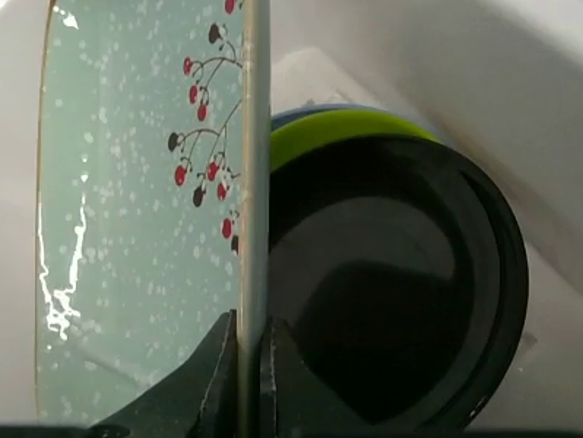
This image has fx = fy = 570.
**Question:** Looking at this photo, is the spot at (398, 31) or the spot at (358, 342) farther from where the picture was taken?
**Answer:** the spot at (398, 31)

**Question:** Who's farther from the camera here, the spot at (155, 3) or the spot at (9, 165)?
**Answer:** the spot at (9, 165)

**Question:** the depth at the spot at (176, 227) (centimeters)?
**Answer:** 19.3 cm

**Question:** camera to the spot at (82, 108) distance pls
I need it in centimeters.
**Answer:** 23.5 cm

